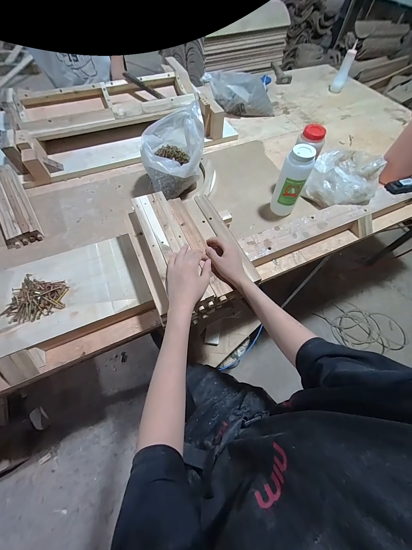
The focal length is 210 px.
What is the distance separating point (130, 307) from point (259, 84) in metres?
1.265

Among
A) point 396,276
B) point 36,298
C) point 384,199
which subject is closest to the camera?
point 36,298

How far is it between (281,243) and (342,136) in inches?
31.82

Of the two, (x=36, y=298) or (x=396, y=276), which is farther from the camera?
(x=396, y=276)

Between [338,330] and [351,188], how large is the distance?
102.3cm

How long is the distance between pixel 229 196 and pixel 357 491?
0.767 m

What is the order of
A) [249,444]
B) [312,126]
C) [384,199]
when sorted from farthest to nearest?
[384,199] > [312,126] > [249,444]

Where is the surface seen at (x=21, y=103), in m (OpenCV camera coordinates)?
(-0.758, -0.704, 0.867)

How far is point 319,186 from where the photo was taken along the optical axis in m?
0.738

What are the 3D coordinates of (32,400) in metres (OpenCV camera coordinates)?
(-0.952, 0.684, 1.155)

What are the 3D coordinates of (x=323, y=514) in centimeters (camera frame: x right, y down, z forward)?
(9.5, 19.2, 17.0)

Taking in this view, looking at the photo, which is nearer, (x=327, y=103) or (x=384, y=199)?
(x=384, y=199)

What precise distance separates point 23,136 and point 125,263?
2.054 feet

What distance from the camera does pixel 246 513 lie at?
8.37 inches

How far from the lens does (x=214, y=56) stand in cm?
154.0

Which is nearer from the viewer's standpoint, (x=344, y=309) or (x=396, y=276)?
(x=344, y=309)

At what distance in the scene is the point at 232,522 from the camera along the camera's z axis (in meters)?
0.209

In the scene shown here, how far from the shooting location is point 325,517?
168mm

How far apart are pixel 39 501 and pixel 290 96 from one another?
2394 mm

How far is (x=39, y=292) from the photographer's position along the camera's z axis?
520mm

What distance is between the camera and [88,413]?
3.730ft

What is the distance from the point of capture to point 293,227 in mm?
665

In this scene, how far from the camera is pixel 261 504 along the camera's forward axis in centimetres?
21.6
